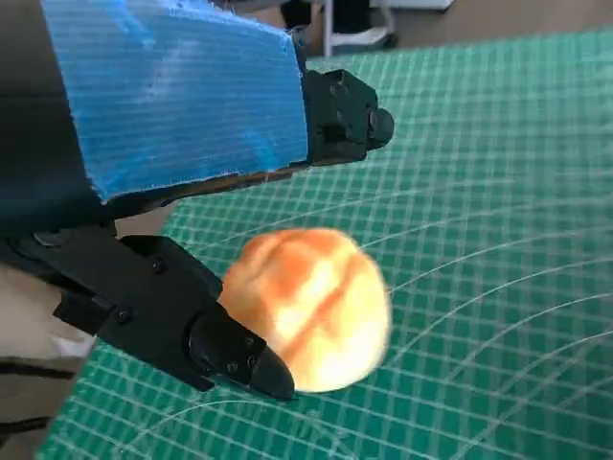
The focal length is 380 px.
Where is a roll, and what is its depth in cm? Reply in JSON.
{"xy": [311, 309], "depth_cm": 14.7}
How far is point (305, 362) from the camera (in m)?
0.142
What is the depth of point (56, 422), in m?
0.204
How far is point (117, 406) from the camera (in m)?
0.198
